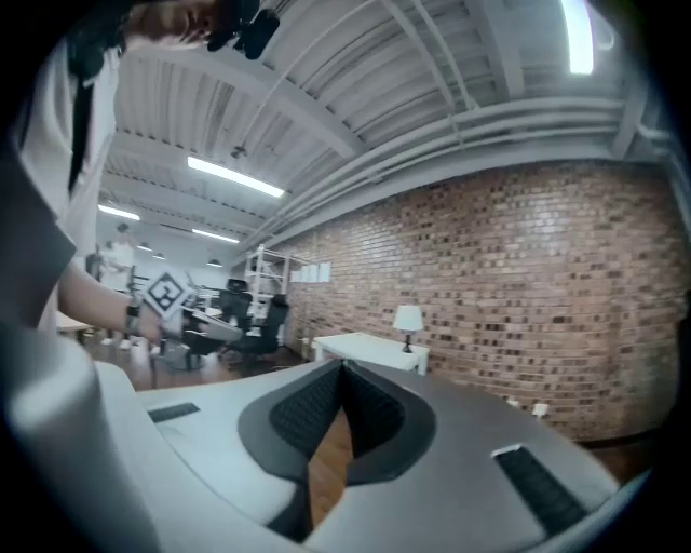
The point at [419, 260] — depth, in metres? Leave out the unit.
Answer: 1.418
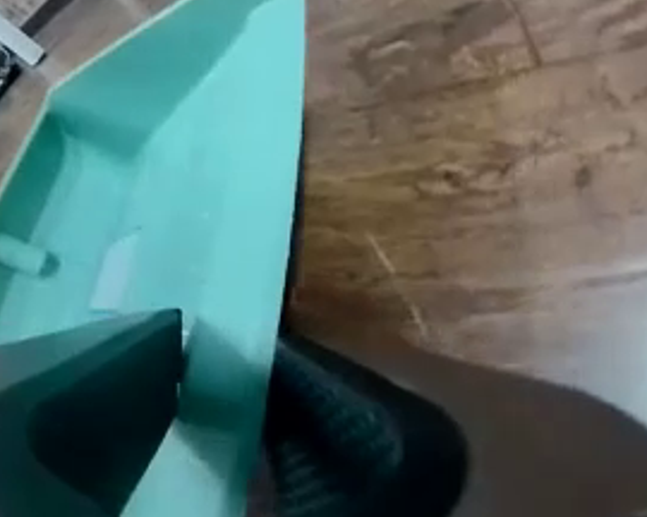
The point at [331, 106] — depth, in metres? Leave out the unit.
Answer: 0.202
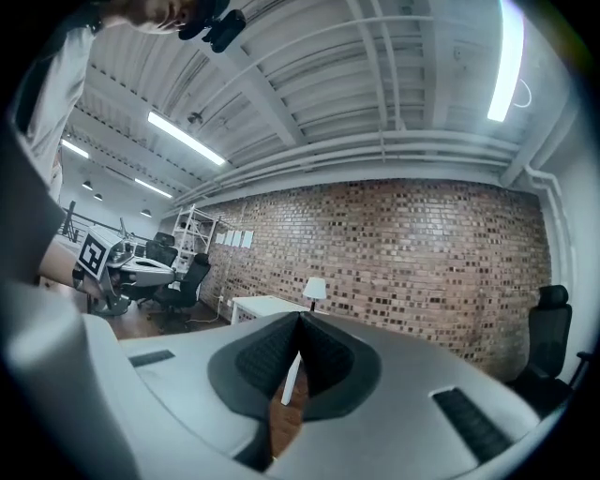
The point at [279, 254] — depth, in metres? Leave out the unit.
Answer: 1.831
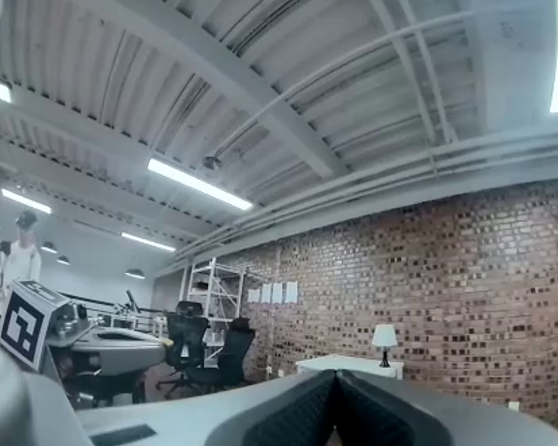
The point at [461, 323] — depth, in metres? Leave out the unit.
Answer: 1.064
